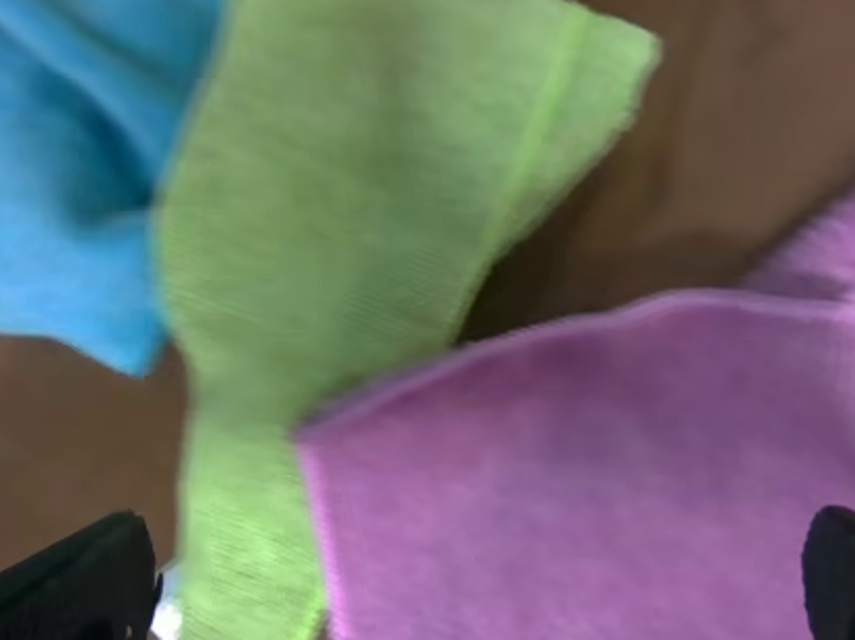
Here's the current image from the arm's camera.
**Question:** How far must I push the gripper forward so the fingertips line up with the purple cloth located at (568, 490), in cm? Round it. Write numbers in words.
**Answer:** Ten centimetres

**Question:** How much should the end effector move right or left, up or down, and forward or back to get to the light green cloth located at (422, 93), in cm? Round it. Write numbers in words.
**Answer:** Two centimetres left; five centimetres up; fifteen centimetres forward

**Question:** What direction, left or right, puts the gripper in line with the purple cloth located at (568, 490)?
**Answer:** Right

